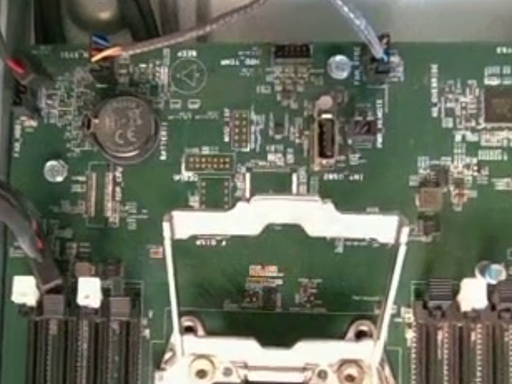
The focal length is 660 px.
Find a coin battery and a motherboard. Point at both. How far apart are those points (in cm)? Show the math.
Coin battery: pixel (122, 122), depth ~ 21.6 cm
Motherboard: pixel (461, 155), depth ~ 21.3 cm
Difference in the image plane ~ 11.0 cm
Depth difference = 21.6 - 21.3 = 0.3 cm
Distance = sqrt(difference in the image plane**2 + depth difference**2) = sqrt(11.0**2 + 0.3**2) = 11.0 cm
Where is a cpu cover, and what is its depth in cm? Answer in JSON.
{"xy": [280, 218], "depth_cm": 16.4}
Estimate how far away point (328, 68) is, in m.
0.22
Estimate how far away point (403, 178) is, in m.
0.21
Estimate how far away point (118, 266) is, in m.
0.22
